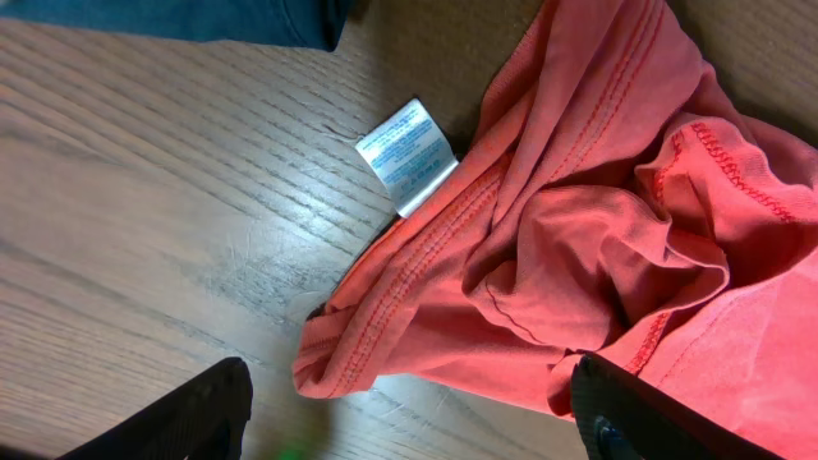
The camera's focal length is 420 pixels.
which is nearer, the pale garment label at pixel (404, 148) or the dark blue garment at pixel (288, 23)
Of the pale garment label at pixel (404, 148) and the dark blue garment at pixel (288, 23), the one in front from the camera's view is the dark blue garment.

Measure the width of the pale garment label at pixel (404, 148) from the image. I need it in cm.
For the pale garment label at pixel (404, 148), the width is 3.2 cm.

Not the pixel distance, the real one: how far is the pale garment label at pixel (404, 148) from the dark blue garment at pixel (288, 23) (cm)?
Measured point to point, the pale garment label at pixel (404, 148) and the dark blue garment at pixel (288, 23) are 6.5 cm apart.

